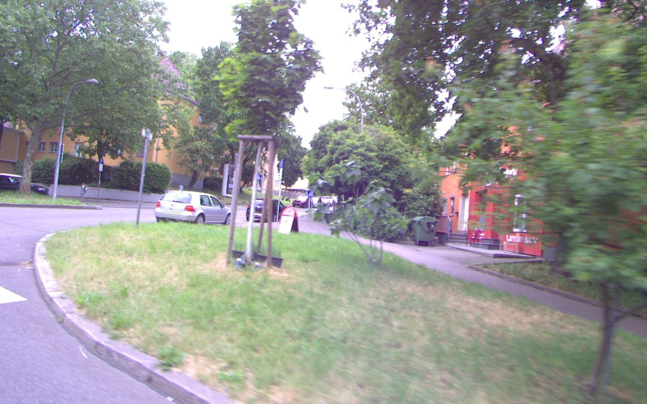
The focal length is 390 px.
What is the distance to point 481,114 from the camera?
319cm

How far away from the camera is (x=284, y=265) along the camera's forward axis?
25.3 feet

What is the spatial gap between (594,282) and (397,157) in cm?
1837

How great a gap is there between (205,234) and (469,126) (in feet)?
30.8

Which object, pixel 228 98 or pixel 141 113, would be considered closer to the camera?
pixel 228 98

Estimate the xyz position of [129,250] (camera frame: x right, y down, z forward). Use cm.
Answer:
(-357, 87, 739)

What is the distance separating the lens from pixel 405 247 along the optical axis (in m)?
17.7

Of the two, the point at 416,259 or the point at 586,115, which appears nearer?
the point at 586,115

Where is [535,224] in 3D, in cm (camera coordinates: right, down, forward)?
(170, 17, 302)

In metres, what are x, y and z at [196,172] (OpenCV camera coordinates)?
(-14.22, -3.18, 44.67)

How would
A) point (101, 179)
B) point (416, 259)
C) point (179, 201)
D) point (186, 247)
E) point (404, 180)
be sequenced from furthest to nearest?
point (101, 179), point (404, 180), point (179, 201), point (416, 259), point (186, 247)

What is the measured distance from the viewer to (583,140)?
2.94 metres

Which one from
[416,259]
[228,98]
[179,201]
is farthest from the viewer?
[179,201]

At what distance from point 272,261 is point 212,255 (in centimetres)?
120

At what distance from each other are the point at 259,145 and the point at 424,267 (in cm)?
572

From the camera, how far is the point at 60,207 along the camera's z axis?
17.1 meters

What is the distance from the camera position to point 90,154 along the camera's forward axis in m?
38.7

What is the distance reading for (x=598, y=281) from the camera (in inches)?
94.5

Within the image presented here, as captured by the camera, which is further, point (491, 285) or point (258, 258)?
point (491, 285)

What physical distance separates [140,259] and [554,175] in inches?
254

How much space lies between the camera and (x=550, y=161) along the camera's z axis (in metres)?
3.24

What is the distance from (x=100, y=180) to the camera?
39652 millimetres

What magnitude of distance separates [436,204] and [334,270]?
14.0 metres
